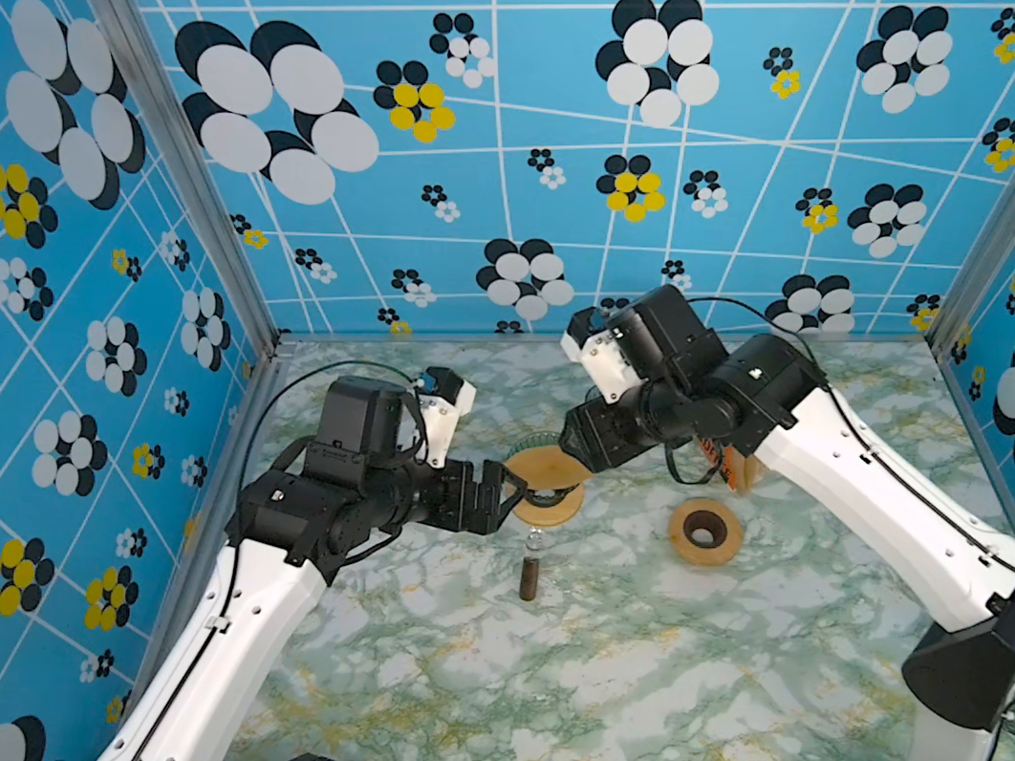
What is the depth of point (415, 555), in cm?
97.3
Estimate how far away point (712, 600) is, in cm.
93.1
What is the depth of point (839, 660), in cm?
87.8
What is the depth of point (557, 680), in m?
0.865
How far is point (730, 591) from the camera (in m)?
0.938
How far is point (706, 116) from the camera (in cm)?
96.4
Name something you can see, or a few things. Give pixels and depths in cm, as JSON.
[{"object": "glass server with wooden handle", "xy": [529, 566], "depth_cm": 87.6}]
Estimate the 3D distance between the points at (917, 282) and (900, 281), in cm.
2.7
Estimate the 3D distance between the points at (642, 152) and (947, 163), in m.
0.437
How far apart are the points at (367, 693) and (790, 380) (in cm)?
64.6
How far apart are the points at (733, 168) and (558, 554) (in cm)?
60.9
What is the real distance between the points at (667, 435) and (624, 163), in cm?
55.5
